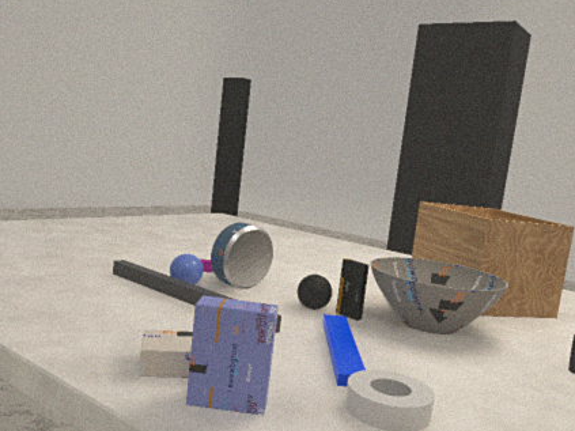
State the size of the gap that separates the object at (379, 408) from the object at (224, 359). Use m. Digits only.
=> 0.06
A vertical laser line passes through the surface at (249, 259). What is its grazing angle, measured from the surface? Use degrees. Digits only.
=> 0
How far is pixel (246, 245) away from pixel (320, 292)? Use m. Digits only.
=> 0.12
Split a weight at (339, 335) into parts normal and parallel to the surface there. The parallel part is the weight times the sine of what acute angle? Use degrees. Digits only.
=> 0
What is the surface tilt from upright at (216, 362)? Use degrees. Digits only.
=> 0
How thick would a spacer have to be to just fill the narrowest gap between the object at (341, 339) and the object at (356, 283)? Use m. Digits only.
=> 0.03
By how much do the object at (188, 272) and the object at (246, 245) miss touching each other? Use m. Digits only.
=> 0.01
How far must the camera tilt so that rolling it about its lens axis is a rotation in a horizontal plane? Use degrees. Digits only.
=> 83
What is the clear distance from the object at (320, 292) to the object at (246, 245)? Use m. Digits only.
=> 0.08
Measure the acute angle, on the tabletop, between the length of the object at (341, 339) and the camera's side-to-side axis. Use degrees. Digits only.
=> 89
